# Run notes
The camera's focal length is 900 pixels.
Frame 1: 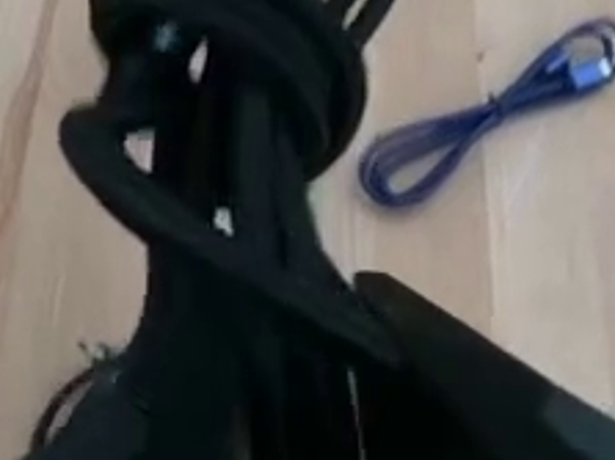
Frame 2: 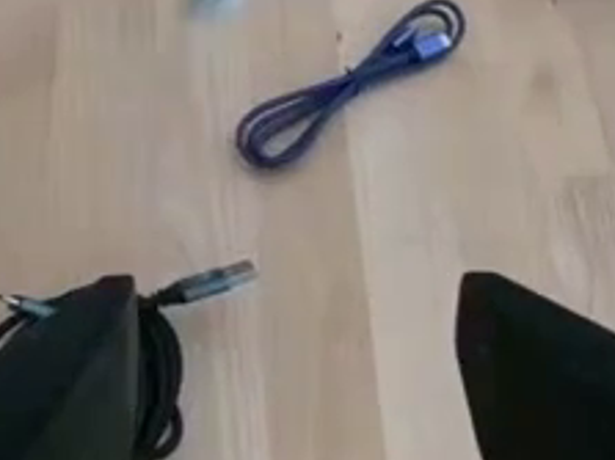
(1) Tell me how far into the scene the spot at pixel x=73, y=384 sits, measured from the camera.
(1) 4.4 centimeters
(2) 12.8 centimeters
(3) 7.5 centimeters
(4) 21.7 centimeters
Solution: 3
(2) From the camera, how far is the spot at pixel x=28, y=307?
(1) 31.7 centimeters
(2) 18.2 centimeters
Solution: 1
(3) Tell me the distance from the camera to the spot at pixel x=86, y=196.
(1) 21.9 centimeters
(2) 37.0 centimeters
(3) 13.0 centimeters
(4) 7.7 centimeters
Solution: 2
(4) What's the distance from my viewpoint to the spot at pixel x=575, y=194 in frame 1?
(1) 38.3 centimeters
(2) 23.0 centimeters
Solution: 1
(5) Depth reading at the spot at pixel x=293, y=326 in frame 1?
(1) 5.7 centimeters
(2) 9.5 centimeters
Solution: 2
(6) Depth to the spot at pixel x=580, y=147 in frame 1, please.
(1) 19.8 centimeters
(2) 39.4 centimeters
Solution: 2
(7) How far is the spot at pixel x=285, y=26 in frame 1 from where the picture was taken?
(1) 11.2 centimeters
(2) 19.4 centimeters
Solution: 1
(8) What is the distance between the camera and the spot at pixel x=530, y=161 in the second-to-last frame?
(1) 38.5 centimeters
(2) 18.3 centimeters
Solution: 1
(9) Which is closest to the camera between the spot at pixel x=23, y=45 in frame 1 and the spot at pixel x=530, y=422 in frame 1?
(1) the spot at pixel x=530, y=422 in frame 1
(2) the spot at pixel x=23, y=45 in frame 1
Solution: 1
